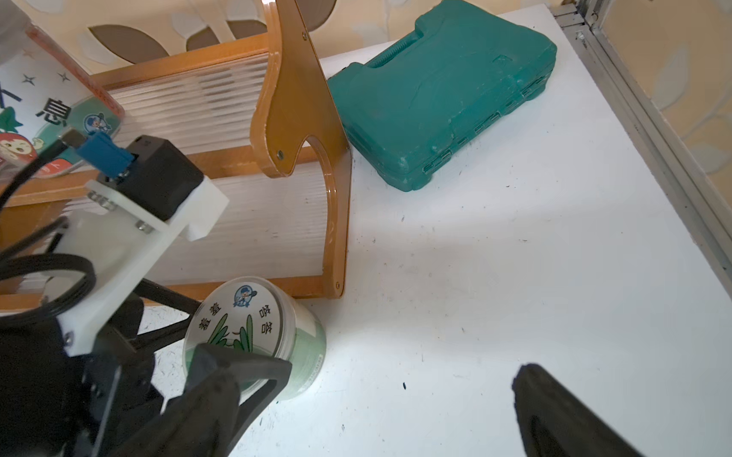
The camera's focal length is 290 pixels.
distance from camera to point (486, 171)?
0.331 metres
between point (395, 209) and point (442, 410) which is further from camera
point (395, 209)
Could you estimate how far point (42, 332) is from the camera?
0.125 metres
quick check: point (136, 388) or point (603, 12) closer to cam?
point (136, 388)
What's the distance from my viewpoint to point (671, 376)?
0.217 metres
